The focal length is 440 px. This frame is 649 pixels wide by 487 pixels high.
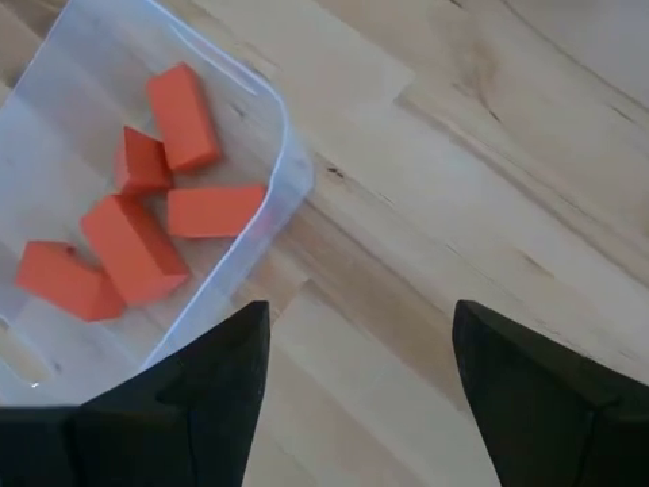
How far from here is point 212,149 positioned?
262mm

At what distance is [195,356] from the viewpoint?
7.4cm

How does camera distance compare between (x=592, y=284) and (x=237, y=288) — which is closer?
(x=592, y=284)

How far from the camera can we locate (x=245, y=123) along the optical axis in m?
0.28

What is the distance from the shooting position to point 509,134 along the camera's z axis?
9.46 inches

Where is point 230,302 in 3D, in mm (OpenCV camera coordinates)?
(-59, 37, 272)

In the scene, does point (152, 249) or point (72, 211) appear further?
point (72, 211)

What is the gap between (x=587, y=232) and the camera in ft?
0.75

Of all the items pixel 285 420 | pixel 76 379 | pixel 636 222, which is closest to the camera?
pixel 636 222

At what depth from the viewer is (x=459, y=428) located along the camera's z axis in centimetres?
23.7

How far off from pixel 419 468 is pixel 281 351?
10.1 cm

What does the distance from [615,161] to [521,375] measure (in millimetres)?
203

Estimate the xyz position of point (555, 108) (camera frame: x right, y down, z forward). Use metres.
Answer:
(0.124, -0.072, 0.236)

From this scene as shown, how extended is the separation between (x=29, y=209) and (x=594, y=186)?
36.4 centimetres

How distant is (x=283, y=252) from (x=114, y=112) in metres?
0.16

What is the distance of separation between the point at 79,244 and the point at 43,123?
0.288 ft

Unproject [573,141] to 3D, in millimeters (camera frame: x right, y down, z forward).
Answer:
(133, -54, 233)

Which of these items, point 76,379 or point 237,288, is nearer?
point 237,288

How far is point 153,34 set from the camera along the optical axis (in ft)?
0.97

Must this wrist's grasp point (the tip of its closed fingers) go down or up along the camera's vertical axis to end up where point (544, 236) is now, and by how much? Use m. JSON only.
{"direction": "up", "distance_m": 0.023}

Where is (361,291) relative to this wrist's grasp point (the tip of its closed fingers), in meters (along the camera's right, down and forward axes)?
(0.012, 0.008, 0.145)

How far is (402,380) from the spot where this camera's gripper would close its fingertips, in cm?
15.2

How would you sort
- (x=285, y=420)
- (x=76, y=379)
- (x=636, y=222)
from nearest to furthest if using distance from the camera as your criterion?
(x=636, y=222) → (x=285, y=420) → (x=76, y=379)

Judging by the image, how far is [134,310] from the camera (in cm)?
28.7

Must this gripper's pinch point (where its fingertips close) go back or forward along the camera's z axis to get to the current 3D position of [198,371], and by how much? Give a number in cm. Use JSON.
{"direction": "back", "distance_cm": 4.0}

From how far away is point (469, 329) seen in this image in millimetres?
95

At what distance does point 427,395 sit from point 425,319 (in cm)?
4.2
